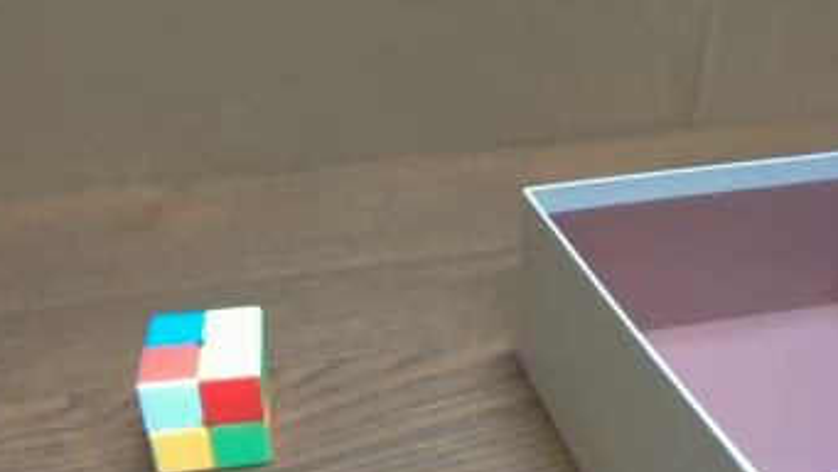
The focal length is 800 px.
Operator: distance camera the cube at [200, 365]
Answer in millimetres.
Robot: I'd estimate 322 mm.
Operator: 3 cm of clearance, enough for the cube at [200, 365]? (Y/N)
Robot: N
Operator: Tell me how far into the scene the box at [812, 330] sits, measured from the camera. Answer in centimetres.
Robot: I'd say 41.1 cm.
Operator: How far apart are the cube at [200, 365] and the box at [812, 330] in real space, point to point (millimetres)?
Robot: I'd say 309 mm.
